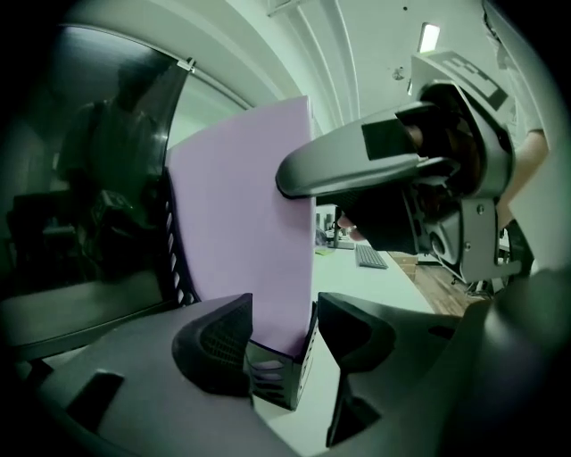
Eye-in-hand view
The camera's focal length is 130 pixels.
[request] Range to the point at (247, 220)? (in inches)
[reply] 3.6
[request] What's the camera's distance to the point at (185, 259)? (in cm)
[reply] 12.7
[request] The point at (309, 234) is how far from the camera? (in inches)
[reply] 3.3
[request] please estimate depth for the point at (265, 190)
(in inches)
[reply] 3.6
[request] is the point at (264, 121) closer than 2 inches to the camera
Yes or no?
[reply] no
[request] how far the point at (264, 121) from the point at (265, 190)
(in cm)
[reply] 6.0
